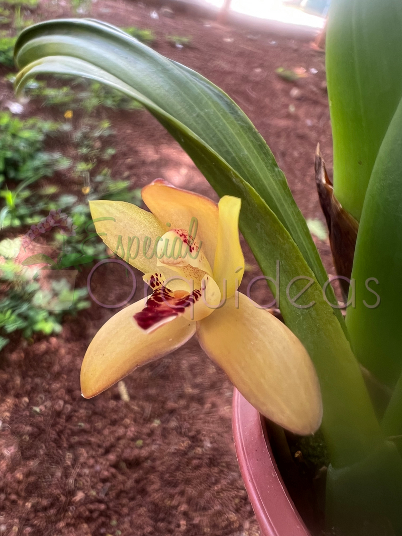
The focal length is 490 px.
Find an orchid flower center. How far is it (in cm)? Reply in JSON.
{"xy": [182, 251], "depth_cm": 11.8}
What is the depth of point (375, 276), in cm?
12.1
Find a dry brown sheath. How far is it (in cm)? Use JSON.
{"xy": [336, 224], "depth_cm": 14.9}
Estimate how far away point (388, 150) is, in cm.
11.2
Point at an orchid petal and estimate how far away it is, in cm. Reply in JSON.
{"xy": [264, 363], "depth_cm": 11.0}
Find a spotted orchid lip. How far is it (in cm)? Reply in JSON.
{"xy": [165, 307], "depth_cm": 11.5}
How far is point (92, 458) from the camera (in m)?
0.22
